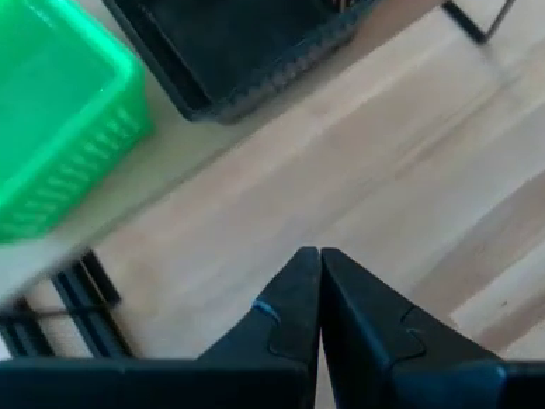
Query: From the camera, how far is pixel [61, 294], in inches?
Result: I'd say 14.6in.
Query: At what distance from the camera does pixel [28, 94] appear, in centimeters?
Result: I'd estimate 25.6cm.
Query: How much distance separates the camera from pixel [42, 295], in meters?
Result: Depth: 0.374m.
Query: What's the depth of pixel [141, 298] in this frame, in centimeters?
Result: Somewhere near 37.9cm.
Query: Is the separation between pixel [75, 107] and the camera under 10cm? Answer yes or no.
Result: no
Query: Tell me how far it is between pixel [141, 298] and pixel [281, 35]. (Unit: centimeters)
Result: Just about 24.2cm.
